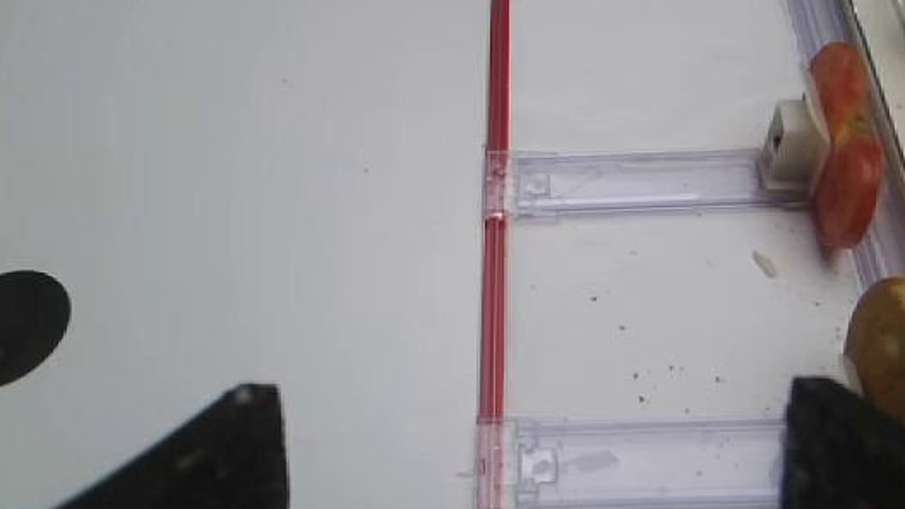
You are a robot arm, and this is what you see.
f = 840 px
### On which side, left or right, of the fingers is the red tomato slice at (845, 197)?
(a) right
(b) left
(a)

### Is the red tomato slice at (845, 197) still farther away than 6.4in along the line the tool tip is pointing?
(a) Yes
(b) No
(a)

